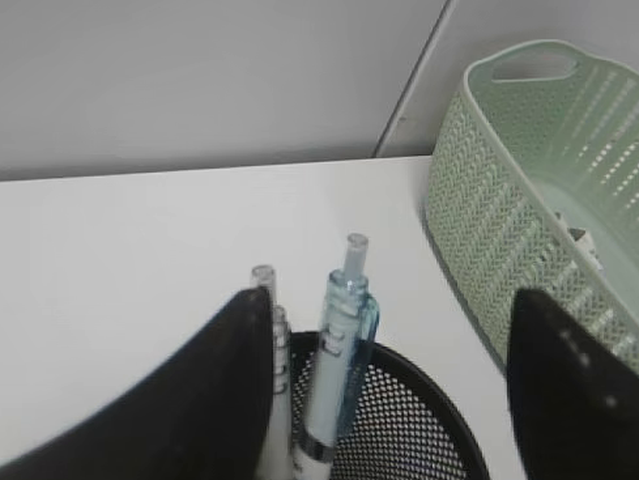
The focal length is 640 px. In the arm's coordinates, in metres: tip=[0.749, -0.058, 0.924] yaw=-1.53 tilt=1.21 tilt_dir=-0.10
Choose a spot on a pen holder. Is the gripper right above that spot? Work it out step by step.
Pen holder: pixel (444, 428)
Spot straight below the gripper: (291, 470)
Offset right in the image ≈ 0.040 m
Offset up in the image ≈ 0.013 m
Image right, in the arm's axes = (cos(yaw), sin(yaw)) = (cos(-1.53), sin(-1.53)) = (0.041, -0.999)
Image up, in the arm's axes = (-sin(yaw), cos(yaw)) = (0.999, 0.041)
Move = offset right * image right + offset up * image up = 0.040 * (0.041, -0.999) + 0.013 * (0.999, 0.041) = (0.015, -0.039) m
Target = tip + move = (0.749, -0.058) + (0.015, -0.039) = (0.764, -0.097) m
Length of the move = sqrt(0.015^2 + (-0.039)^2) = 0.042 m
Lined up (within 0.02 m)? 0.042 >= 0.02, so no
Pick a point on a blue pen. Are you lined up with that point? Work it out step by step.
Blue pen: pixel (340, 348)
Spot straight below the gripper: (291, 470)
Offset right in the image ≈ 0.002 m
Offset up in the image ≈ 0.016 m
Image right, in the arm's axes = (cos(yaw), sin(yaw)) = (cos(-1.53), sin(-1.53)) = (0.041, -0.999)
Image up, in the arm's axes = (-sin(yaw), cos(yaw)) = (0.999, 0.041)
Move = offset right * image right + offset up * image up = 0.002 * (0.041, -0.999) + 0.016 * (0.999, 0.041) = (0.016, -0.001) m
Target = tip + move = (0.749, -0.058) + (0.016, -0.001) = (0.765, -0.059) m
Length of the move = sqrt(0.016^2 + (-0.001)^2) = 0.016 m
Lined up (within 0.02 m)? 0.016 < 0.02, so yes
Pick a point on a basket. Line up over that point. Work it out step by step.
Basket: pixel (574, 186)
Spot straight below the gripper: (291, 470)
Offset right in the image ≈ 0.182 m
Offset up in the image ≈ 0.229 m
Image right, in the arm's axes = (cos(yaw), sin(yaw)) = (cos(-1.53), sin(-1.53)) = (0.041, -0.999)
Image up, in the arm's axes = (-sin(yaw), cos(yaw)) = (0.999, 0.041)
Move = offset right * image right + offset up * image up = 0.182 * (0.041, -0.999) + 0.229 * (0.999, 0.041) = (0.236, -0.172) m
Target = tip + move = (0.749, -0.058) + (0.236, -0.172) = (0.985, -0.230) m
Length of the move = sqrt(0.236^2 + (-0.172)^2) = 0.292 m
Lined up to begin with (within 0.02 m)? 0.292 >= 0.02, so no
